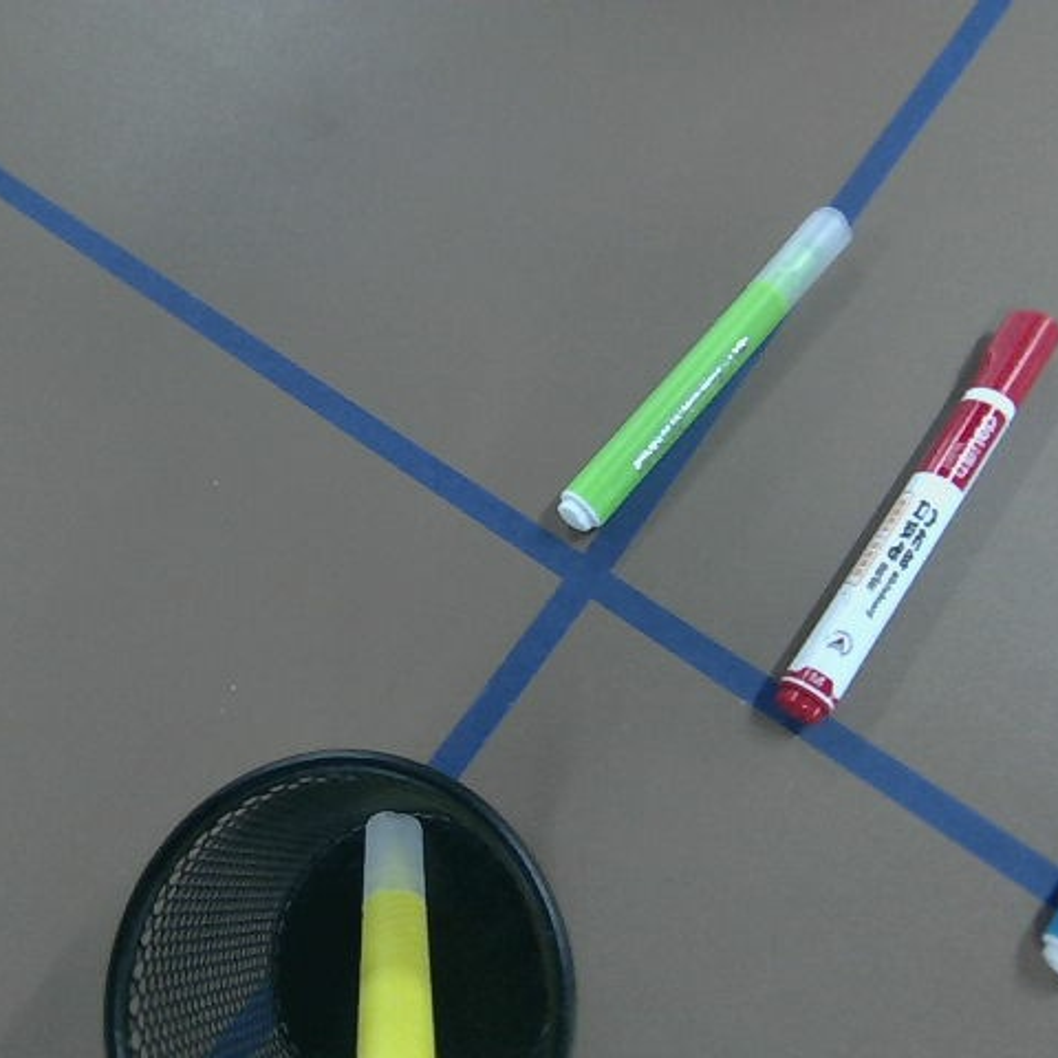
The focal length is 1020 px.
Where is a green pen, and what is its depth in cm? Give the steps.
Position in the image: (618, 468)
Opposite edges: (570, 522), (843, 214)
Apparent size = sqrt((843 - 570)^2 + (522 - 214)^2) = 412 px
True size ≈ 13.5 cm
Depth = focal length * true size / apparent size = 1020 * 13.5 / 412 = 33.4 cm
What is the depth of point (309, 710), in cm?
30.8
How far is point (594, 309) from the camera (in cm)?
34.1
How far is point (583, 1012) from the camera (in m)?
0.272
